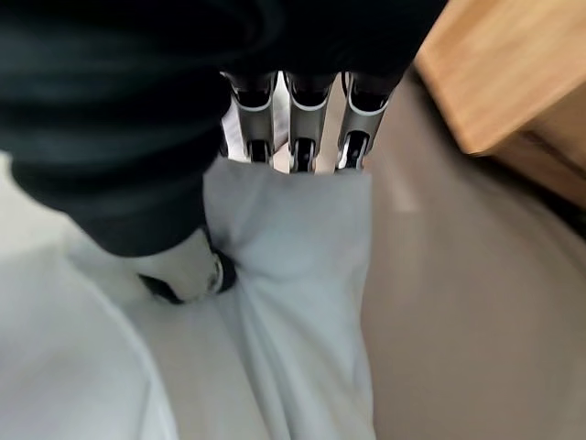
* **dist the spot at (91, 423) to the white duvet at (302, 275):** 0.094 m
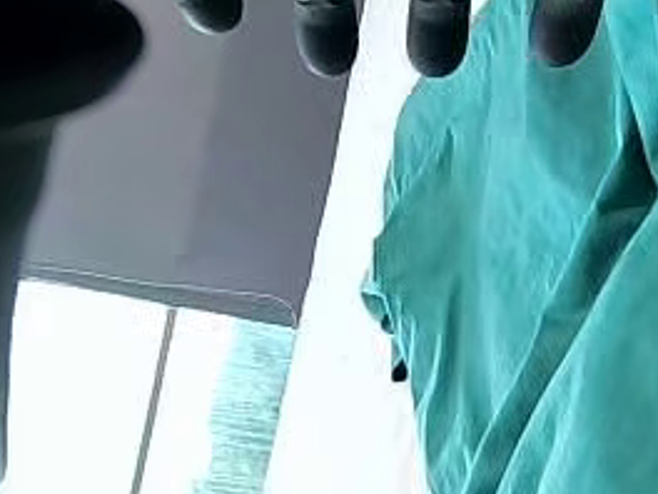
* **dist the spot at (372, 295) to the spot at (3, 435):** 0.495 m
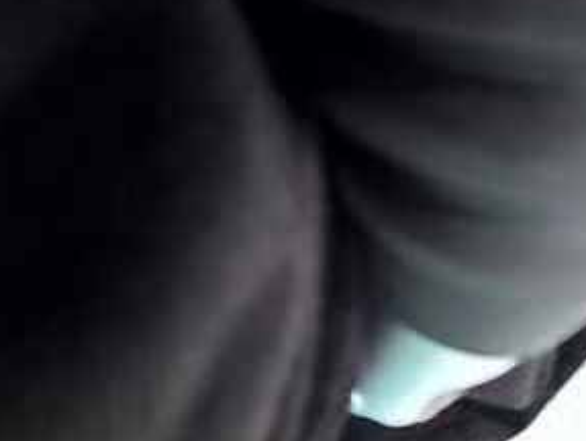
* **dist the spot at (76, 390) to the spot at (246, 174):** 0.030 m
